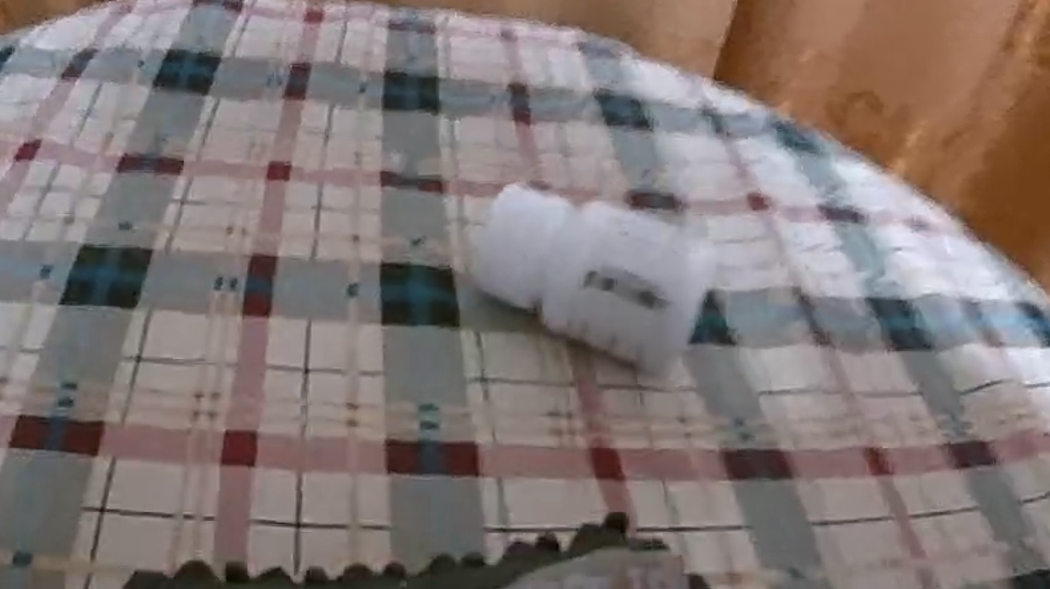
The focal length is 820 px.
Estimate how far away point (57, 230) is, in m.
0.209
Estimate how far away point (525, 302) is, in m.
0.197
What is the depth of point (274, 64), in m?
0.280
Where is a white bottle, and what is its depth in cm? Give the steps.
Pixel: (612, 277)
Edge pixels: (484, 222), (697, 312)
Size in the image = sqrt((697 - 484)^2 + (312 - 222)^2) = 231 px
True size ≈ 5.6 cm
Distance = focal length * true size / size in the image = 820 * 5.6 / 231 = 19.9 cm
